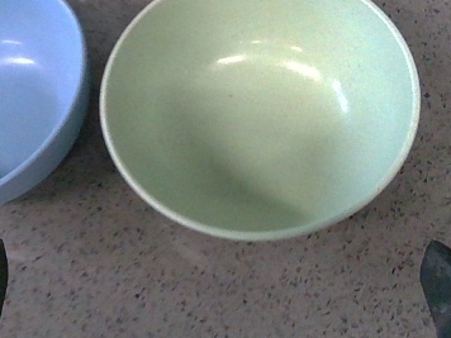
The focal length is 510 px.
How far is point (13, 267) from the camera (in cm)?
26.0
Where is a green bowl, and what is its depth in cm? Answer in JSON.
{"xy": [260, 105], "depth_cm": 27.0}
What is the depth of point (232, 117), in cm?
27.2
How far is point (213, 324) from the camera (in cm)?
23.2
